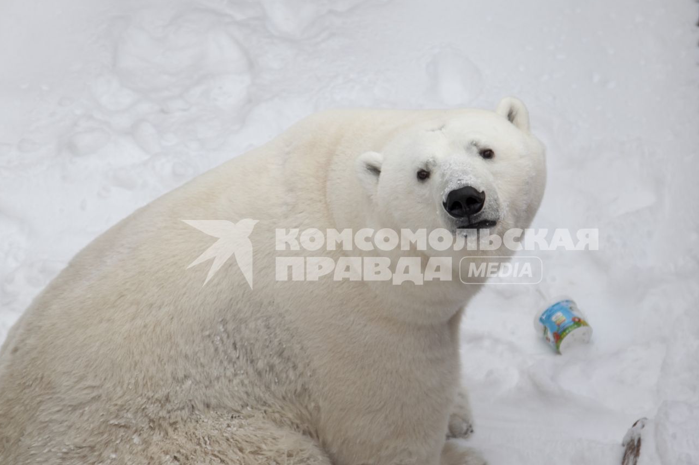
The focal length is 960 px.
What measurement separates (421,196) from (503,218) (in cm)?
28

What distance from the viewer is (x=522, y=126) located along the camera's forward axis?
352 centimetres

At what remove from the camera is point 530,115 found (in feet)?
19.3

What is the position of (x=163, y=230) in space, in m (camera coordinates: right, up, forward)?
(-0.74, 0.01, 3.87)

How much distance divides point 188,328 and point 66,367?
0.47 meters

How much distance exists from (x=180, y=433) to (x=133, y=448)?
177 millimetres

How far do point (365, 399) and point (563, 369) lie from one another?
1.38 meters

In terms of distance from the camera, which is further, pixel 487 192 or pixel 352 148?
pixel 352 148

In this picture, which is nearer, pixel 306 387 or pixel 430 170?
pixel 430 170

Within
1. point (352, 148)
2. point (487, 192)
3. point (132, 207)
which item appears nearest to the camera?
point (487, 192)

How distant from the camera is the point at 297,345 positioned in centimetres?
372

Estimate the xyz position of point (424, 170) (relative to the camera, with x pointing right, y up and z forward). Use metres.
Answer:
(0.25, 0.21, 3.20)

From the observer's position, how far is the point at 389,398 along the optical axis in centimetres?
374

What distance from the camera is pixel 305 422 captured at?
3.81 metres

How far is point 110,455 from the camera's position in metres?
3.51

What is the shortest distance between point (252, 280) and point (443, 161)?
0.99 meters

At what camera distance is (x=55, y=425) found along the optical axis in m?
3.57

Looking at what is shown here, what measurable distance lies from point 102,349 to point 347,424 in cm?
98

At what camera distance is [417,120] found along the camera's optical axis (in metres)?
3.47

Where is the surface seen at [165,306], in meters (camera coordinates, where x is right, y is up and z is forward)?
(-0.70, -0.28, 3.68)

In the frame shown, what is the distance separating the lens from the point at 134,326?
12.0ft

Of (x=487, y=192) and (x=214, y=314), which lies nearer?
(x=487, y=192)

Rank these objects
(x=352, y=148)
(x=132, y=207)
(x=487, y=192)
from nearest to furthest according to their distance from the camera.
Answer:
(x=487, y=192)
(x=352, y=148)
(x=132, y=207)
